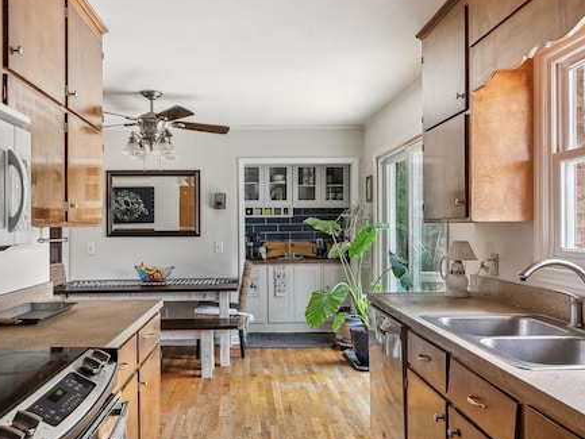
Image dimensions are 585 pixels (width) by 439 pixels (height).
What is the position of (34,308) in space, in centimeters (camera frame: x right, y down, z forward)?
(-118, 41, 213)

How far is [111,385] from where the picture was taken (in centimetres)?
141

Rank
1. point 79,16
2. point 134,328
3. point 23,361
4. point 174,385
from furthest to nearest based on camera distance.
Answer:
point 174,385 > point 79,16 > point 134,328 > point 23,361

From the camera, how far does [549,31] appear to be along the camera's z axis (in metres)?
1.71

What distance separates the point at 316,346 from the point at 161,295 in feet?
5.47

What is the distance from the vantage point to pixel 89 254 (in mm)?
5034

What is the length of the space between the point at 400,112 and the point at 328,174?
208cm

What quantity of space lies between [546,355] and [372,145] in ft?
11.5

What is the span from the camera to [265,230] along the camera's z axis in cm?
616

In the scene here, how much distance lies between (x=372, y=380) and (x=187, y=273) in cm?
289

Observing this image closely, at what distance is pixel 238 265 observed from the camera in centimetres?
525

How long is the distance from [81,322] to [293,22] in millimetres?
1860

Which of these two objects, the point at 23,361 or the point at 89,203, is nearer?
the point at 23,361

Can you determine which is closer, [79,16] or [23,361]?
[23,361]

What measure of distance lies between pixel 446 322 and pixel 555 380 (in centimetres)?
82

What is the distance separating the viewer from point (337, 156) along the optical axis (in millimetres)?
5392

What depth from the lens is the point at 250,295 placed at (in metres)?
5.39

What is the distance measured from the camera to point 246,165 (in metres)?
5.74

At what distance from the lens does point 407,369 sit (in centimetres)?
218

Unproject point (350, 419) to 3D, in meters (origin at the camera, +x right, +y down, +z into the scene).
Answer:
(0.37, 1.30, 3.13)

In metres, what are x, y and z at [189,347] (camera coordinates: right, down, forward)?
(-1.06, 1.33, 4.89)

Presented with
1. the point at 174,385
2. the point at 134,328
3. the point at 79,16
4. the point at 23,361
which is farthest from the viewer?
the point at 174,385

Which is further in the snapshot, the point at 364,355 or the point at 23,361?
the point at 364,355
